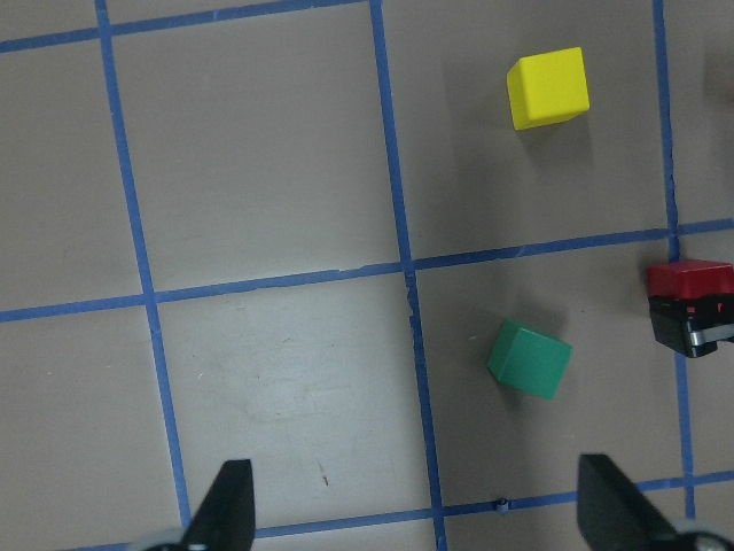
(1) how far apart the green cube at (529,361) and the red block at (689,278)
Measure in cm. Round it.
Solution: about 15 cm
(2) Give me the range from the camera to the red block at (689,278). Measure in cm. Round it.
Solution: about 43 cm
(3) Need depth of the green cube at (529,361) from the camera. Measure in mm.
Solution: about 451 mm
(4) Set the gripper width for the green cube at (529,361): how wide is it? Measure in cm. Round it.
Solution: about 6 cm
